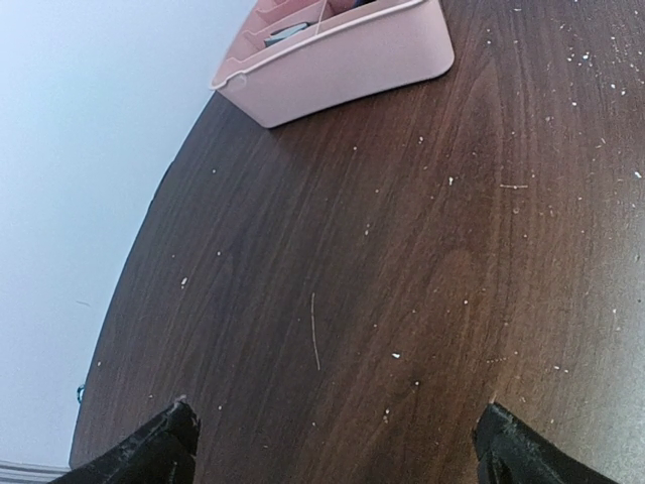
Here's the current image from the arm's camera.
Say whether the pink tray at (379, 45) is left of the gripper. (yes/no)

No

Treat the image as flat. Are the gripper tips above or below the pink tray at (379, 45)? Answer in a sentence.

The gripper tips appear below the pink tray at (379, 45) in the image.

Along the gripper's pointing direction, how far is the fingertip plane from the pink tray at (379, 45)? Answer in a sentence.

To be level with the pink tray at (379, 45), the gripper must still advance 8.8 in.

